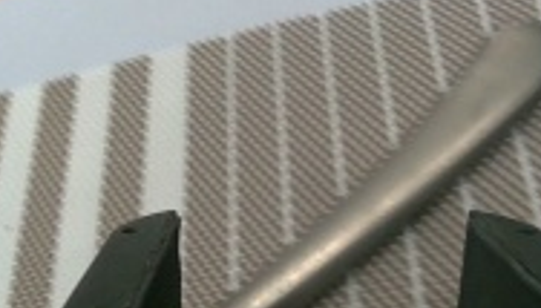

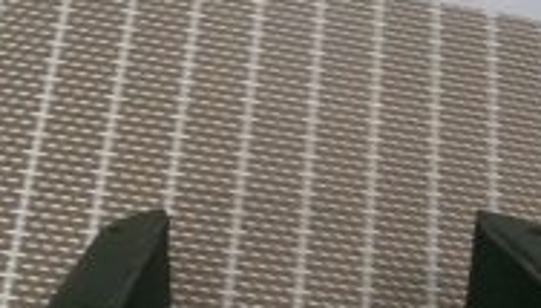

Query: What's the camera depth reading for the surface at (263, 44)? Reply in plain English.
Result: The camera is separated from the surface at (263, 44) by 5.2 in.
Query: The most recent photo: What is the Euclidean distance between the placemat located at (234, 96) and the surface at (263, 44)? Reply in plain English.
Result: Taking depth into account, the placemat located at (234, 96) and the surface at (263, 44) are 0.5 in apart.
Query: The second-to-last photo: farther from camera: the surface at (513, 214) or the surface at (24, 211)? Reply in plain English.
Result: Checking the surface at (513, 214) against the surface at (24, 211), the farther from the camera turns out to be the surface at (24, 211).
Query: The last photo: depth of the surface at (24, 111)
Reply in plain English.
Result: The surface at (24, 111) lies at roughly 4.7 in from the camera.
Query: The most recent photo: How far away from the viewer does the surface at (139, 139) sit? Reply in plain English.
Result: The z-distance from the camera to the surface at (139, 139) is 4.7 in.
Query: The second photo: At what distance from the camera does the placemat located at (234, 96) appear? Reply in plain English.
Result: The estimated depth of the placemat located at (234, 96) from the camera is 5.0 in.
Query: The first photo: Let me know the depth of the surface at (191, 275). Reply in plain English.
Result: The surface at (191, 275) is at a depth of 5.5 in.
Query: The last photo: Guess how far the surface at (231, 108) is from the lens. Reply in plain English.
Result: The surface at (231, 108) is at a depth of 4.9 in.
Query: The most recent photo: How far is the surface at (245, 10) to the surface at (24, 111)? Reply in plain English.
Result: Going straight from the surface at (245, 10) to the surface at (24, 111) covers 1.9 in.
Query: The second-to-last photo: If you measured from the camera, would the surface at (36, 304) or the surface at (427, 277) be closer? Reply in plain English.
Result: Comparing how far the surface at (36, 304) and the surface at (427, 277) are from the camera, the nearer is the surface at (427, 277).
